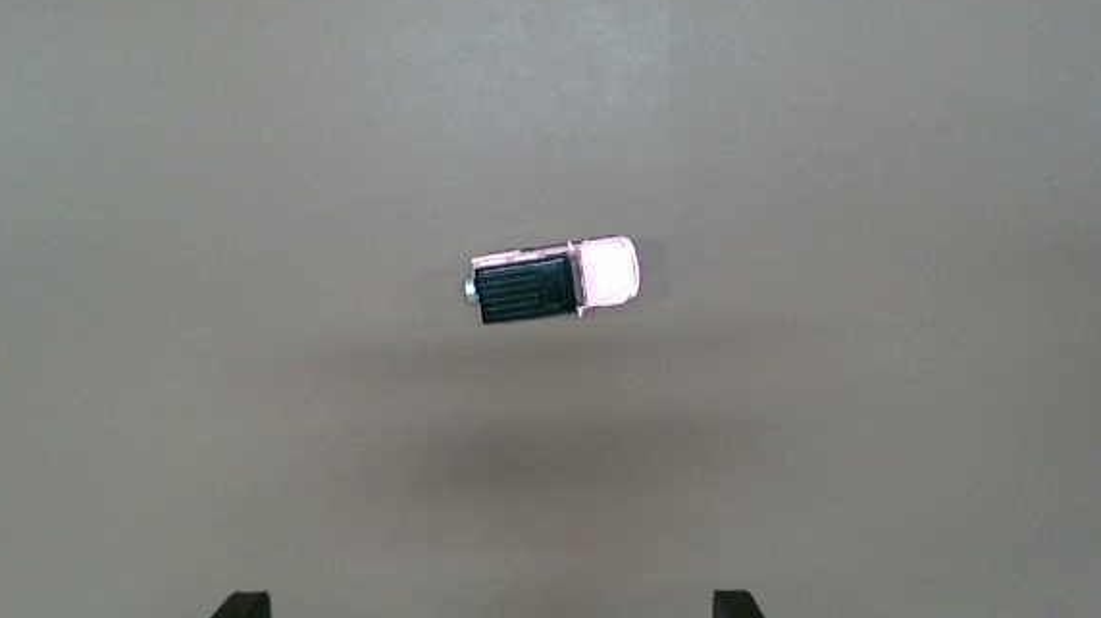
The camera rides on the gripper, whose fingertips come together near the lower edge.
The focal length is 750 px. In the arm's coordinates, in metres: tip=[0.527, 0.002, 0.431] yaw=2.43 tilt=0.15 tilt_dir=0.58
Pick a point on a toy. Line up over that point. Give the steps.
Toy: at (555, 283)
Where the gripper would land: (549, 278)
Gap right in the picture ~ 0.004 m
Gap up in the picture ~ -0.005 m
Picture right, in the arm's axes = (cos(yaw), sin(yaw)) = (cos(2.43), sin(2.43)) = (-0.757, 0.653)
Picture up, in the arm's axes = (-sin(yaw), cos(yaw)) = (-0.653, -0.757)
Move = gap right * picture right + gap up * picture up = 0.004 * (-0.757, 0.653) + (-0.005) * (-0.653, -0.757) = (0.000, 0.006) m
Target = tip + move = (0.527, 0.002) + (0.000, 0.006) = (0.527, 0.008) m
Length of the move = sqrt(0.000**2 + 0.006**2) = 0.006 m
Lined up before the move (within 0.02 m)? 0.006 < 0.02, so yes
